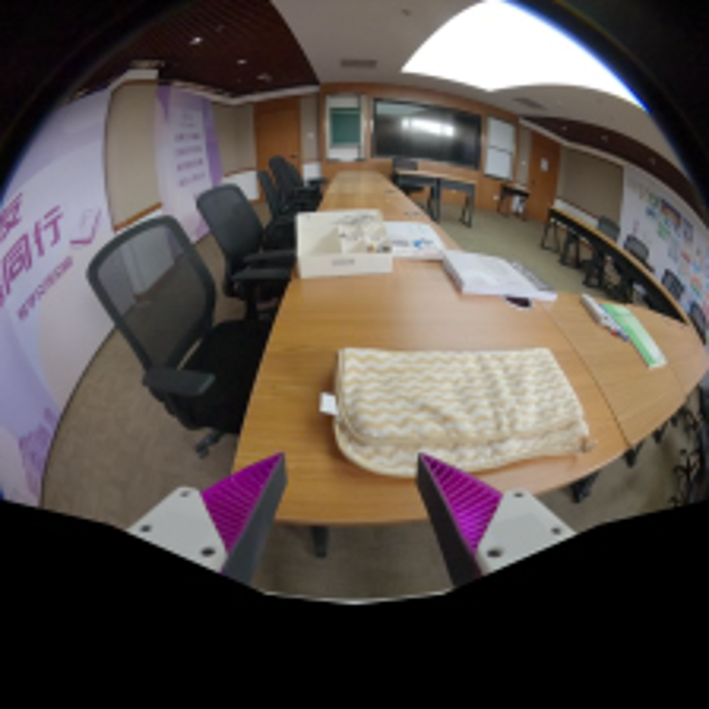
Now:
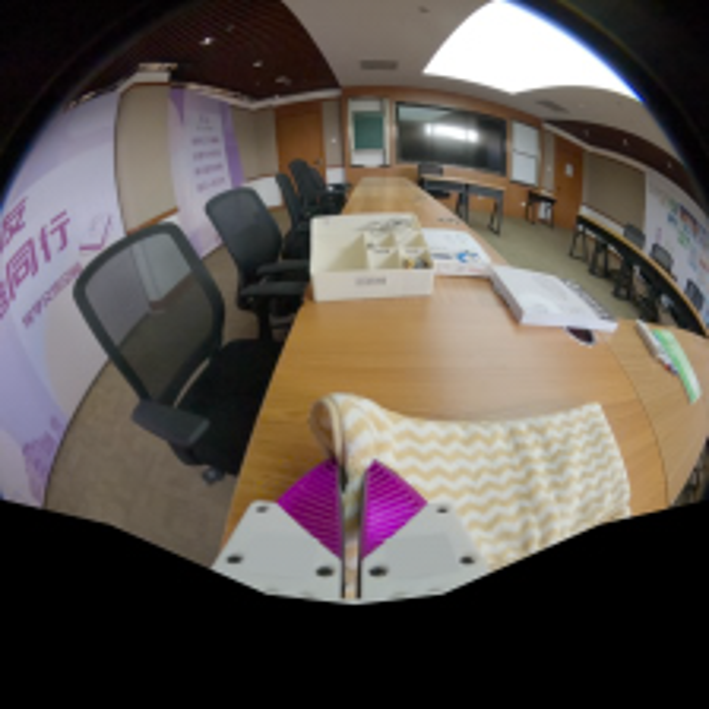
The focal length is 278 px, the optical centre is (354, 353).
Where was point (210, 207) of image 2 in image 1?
[200, 201]
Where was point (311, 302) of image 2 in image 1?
[297, 279]
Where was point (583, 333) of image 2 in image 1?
[521, 301]
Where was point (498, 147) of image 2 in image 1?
[473, 142]
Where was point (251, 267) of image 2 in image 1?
[237, 256]
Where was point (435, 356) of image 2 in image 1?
[391, 313]
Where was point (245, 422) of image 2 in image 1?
[238, 387]
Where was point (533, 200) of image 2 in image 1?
[506, 194]
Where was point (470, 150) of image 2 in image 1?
[445, 144]
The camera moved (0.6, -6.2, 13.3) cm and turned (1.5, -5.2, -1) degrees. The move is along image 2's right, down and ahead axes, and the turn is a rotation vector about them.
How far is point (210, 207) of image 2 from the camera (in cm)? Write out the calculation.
Match in image 1: (200, 201)
Lens distortion: too large to triangulate
Depth by eye ≈ 93.0 cm
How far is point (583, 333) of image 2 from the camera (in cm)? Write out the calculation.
Match in image 1: (521, 301)
Lens distortion: too large to triangulate
Depth by eye ≈ 38.6 cm
